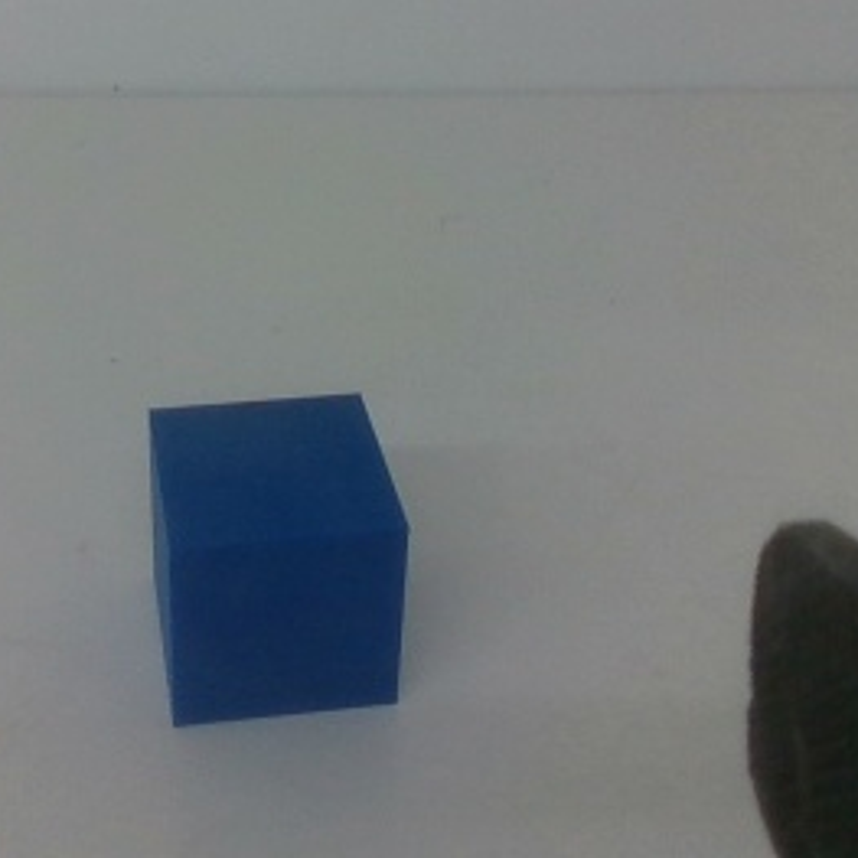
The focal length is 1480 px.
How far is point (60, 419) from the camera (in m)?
0.436
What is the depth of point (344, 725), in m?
0.331
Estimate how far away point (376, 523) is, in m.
0.310
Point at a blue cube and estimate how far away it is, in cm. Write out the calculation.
Pixel: (275, 556)
Opposite edges: (268, 402), (297, 714)
Size in the image = √((297 - 268)² + (714 - 402)²) = 313 px
Physical size ≈ 7.0 cm
Distance = focal length × physical size / size in the image = 1480 × 7.0 / 313 = 33.1 cm
